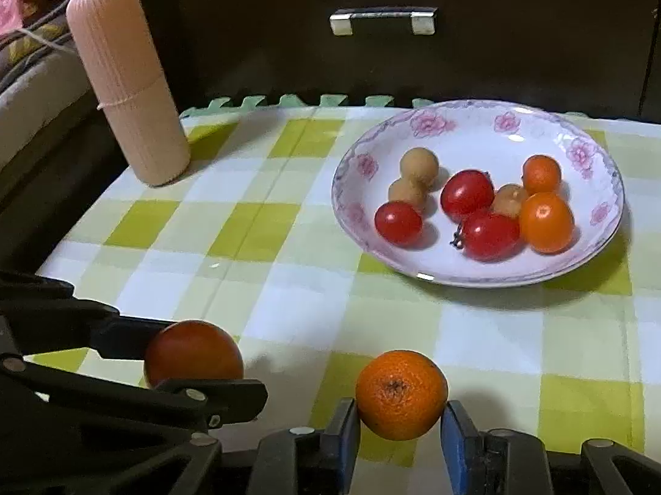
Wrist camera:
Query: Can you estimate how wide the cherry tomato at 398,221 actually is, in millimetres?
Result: Looks like 28mm.
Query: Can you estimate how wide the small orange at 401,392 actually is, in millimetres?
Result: Looks like 29mm.
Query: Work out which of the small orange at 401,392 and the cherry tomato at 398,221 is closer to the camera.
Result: That would be the small orange.
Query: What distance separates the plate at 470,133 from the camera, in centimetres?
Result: Roughly 32.8cm.
